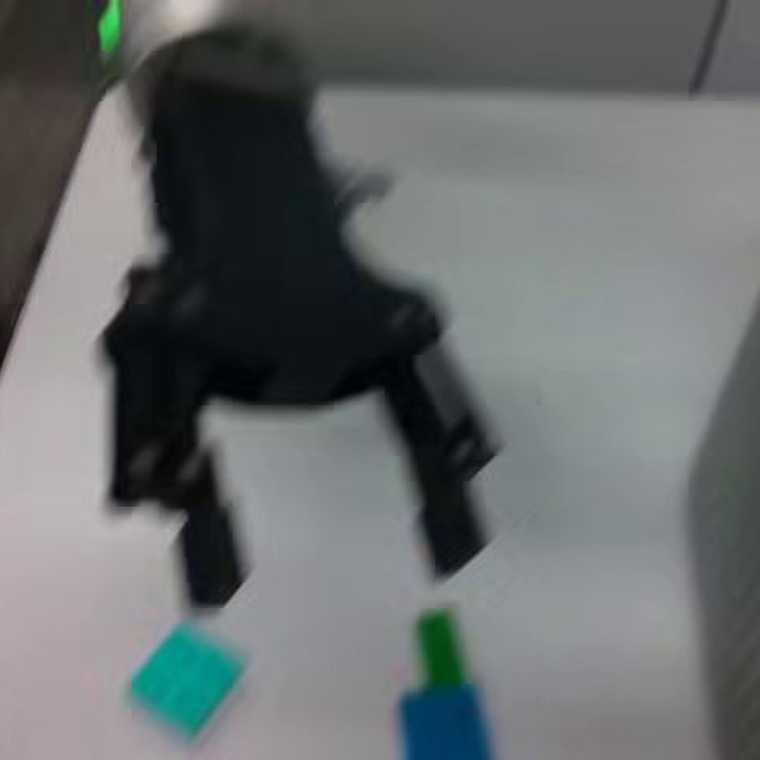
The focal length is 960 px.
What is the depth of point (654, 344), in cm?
48.8
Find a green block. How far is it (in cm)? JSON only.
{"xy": [190, 673], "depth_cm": 35.5}
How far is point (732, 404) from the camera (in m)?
0.380
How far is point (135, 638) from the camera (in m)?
0.373
